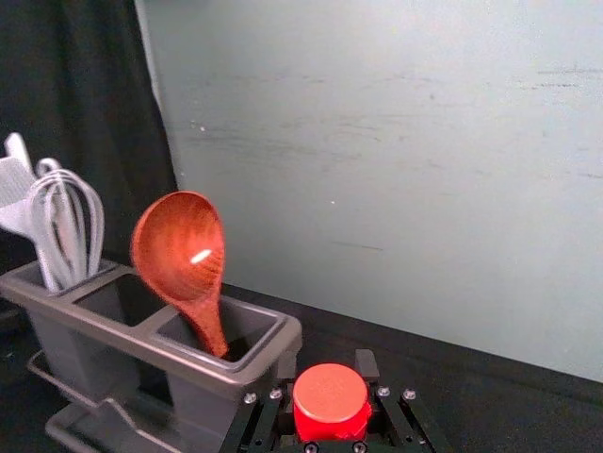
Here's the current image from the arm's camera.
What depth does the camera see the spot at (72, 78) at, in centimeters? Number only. 75.3
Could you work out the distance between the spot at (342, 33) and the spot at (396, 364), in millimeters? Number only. 538
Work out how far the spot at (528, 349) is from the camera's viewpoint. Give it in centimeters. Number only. 71.1
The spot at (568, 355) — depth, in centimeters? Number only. 68.1
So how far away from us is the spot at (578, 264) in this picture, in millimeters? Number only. 612
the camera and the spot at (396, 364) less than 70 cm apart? yes
